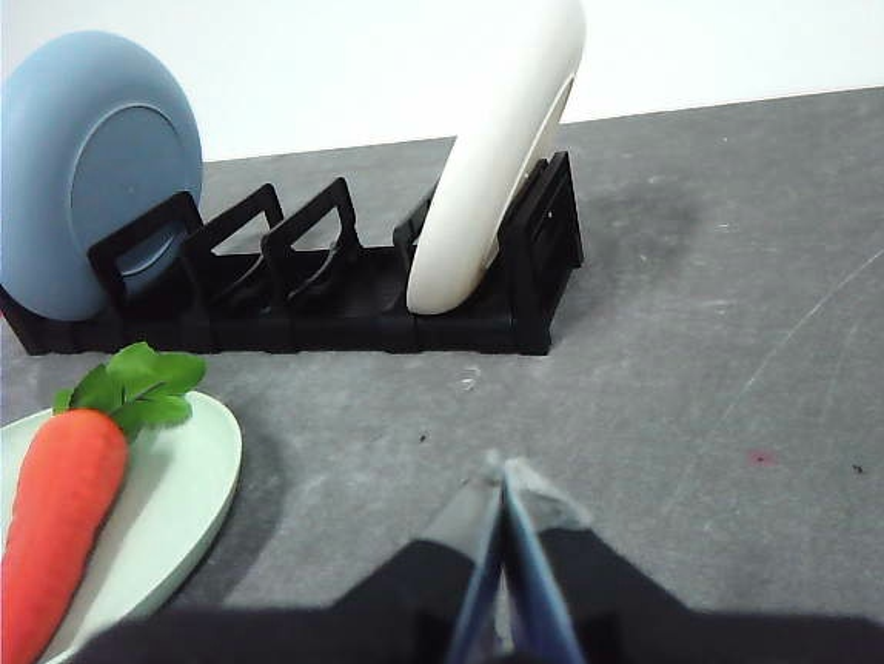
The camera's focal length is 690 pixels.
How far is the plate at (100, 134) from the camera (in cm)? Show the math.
True size ≈ 17.7 cm
Edges: (100, 33), (100, 308)
Apparent size = 308 − 33 = 275 px
Distance from the camera = focal length × true size / apparent size = 690 × 17.7 / 275 = 44.4 cm
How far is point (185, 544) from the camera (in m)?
0.31
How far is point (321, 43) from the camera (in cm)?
78.9
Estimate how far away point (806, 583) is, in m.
0.24
